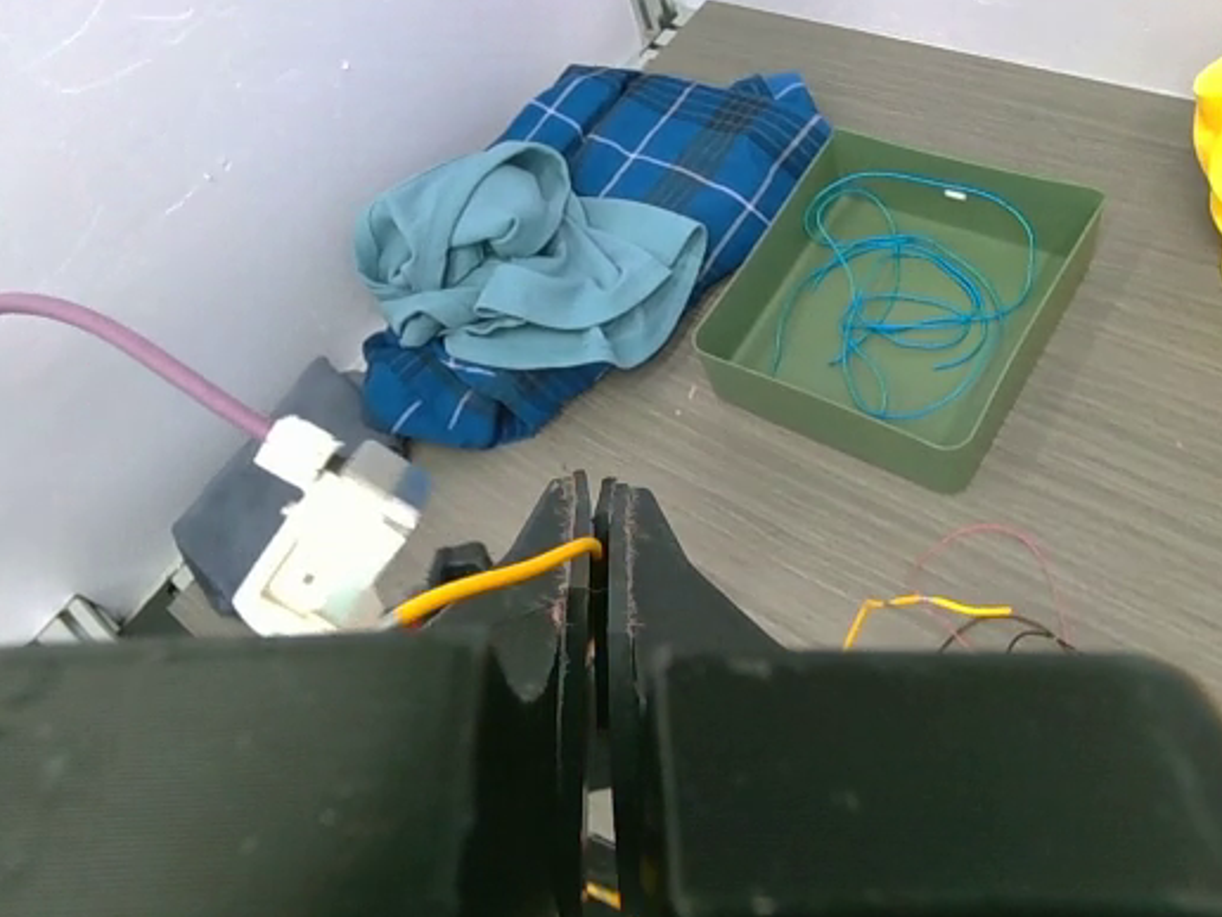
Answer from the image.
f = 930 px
Q: Judging by the image, how wide do you think the blue cloth @ (481, 257) is? No need to be exact.
A: 0.24 m
Q: Which of these two is further from the camera: the green tray, the blue cloth @ (481, 257)?
A: the blue cloth
